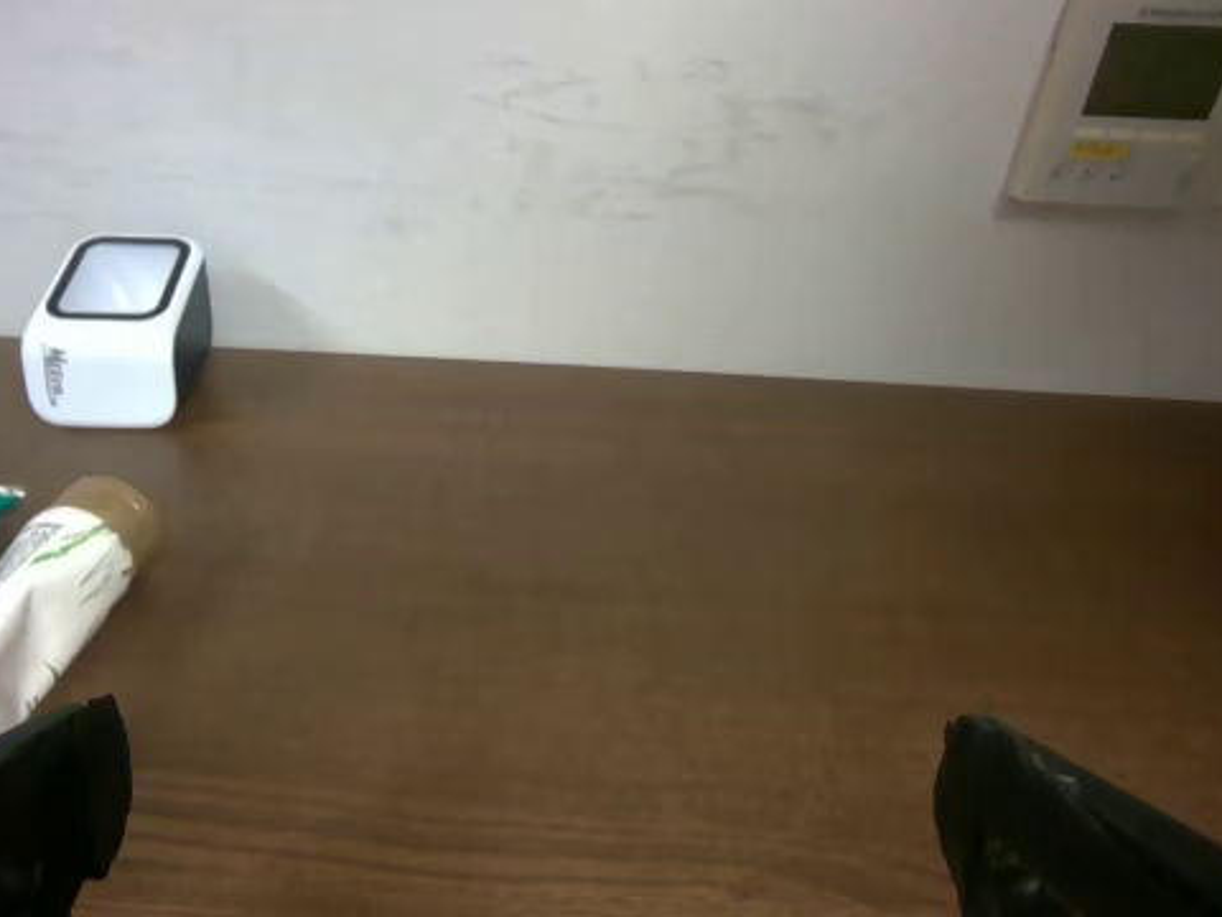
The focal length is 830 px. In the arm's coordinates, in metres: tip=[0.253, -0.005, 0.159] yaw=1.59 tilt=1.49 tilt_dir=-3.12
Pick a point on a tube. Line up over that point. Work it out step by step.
Tube: pixel (57, 582)
Where the gripper would land: below the image
Offset right in the image ~ -0.174 m
Offset up in the image ~ 0.189 m
Image right, in the arm's axes = (cos(yaw), sin(yaw)) = (cos(1.59), sin(1.59)) = (-0.019, 1.000)
Image up, in the arm's axes = (-sin(yaw), cos(yaw)) = (-1.000, -0.019)
Move = offset right * image right + offset up * image up = -0.174 * (-0.019, 1.000) + 0.189 * (-1.000, -0.019) = (-0.186, -0.178) m
Goal = tip + move = (0.253, -0.005) + (-0.186, -0.178) = (0.067, -0.183) m
Length of the move = sqrt((-0.186)**2 + (-0.178)**2) = 0.257 m
Lined up to begin with (within 0.02 m)? 0.257 >= 0.02, so no
